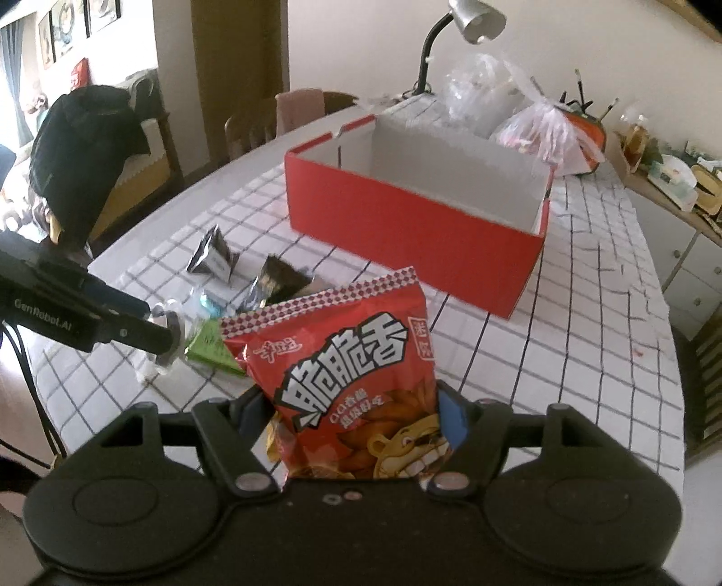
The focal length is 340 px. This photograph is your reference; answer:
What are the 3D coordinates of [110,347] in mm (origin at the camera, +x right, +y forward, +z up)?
(-256, 283, -42)

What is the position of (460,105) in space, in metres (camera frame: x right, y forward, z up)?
(0.254, 0.677, 0.486)

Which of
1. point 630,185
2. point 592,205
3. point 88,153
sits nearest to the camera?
point 592,205

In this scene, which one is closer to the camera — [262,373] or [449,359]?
[262,373]

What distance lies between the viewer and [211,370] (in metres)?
0.275

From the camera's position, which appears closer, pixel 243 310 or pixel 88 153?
pixel 243 310

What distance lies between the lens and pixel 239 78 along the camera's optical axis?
79.57 inches

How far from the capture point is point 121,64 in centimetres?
126.4

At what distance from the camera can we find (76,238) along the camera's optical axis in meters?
1.270

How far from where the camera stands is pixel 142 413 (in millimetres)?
73

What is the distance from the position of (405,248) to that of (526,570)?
316 mm

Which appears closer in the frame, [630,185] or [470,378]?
[470,378]

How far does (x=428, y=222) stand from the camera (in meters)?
0.292

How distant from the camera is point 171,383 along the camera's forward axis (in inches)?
10.35

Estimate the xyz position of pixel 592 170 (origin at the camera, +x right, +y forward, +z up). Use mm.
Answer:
(529, 567, 306)

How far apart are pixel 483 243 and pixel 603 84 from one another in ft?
3.382

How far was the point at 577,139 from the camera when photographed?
20.02 inches

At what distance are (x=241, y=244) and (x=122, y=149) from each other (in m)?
1.618

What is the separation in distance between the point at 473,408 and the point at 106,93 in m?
2.183

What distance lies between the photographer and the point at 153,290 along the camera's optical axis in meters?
0.340

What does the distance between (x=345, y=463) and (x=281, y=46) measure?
9.703 ft

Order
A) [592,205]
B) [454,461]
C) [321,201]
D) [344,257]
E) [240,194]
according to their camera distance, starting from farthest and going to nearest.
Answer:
[592,205] > [240,194] > [344,257] > [321,201] > [454,461]

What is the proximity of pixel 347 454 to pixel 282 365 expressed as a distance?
43mm
